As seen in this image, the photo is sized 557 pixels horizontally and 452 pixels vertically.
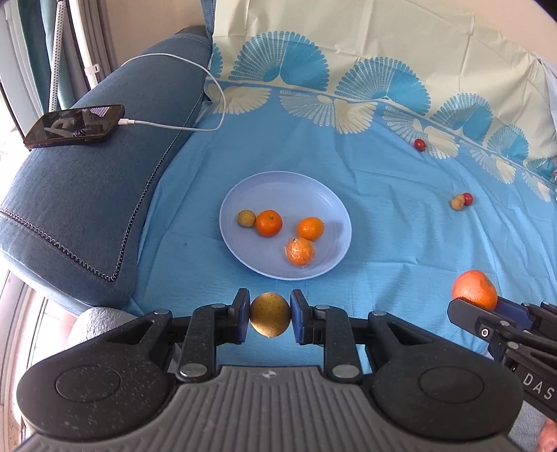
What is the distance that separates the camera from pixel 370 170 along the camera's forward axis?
0.499 m

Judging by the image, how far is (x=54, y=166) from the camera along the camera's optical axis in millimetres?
228

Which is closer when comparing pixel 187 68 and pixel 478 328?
pixel 478 328

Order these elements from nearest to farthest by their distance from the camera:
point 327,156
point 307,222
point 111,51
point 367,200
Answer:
point 307,222 → point 367,200 → point 327,156 → point 111,51

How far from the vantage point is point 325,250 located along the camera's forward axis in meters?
0.374

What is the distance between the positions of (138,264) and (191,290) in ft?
0.309

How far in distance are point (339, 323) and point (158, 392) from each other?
0.065 metres

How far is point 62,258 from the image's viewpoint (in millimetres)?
207

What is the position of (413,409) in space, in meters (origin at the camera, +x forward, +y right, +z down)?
(0.040, 0.030, 0.038)

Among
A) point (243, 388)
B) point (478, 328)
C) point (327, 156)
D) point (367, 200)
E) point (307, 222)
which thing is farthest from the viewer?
point (327, 156)

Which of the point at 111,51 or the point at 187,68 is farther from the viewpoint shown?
the point at 111,51

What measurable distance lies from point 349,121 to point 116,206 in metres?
0.548

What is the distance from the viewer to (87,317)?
233mm

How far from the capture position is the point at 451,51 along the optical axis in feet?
1.523

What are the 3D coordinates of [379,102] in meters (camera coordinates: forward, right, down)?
(0.580, 0.286, -0.345)

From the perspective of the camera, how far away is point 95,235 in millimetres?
255

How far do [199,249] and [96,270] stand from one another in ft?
0.503

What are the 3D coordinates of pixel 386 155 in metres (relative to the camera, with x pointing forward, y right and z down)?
(0.532, 0.262, -0.177)

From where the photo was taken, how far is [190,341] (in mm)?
73

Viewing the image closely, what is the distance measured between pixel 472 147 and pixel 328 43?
0.553 meters

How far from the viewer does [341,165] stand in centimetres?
49.6

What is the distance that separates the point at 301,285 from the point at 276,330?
0.227 m

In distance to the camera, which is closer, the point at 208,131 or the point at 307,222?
the point at 307,222
